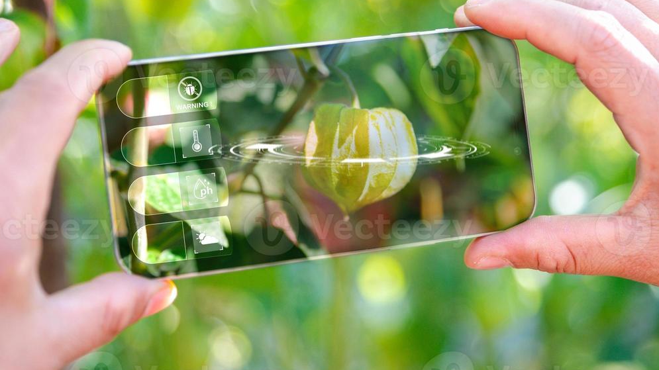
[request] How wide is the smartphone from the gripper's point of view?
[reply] approximately 8 cm
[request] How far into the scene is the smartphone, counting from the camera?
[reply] approximately 30 cm
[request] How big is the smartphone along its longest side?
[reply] approximately 16 cm
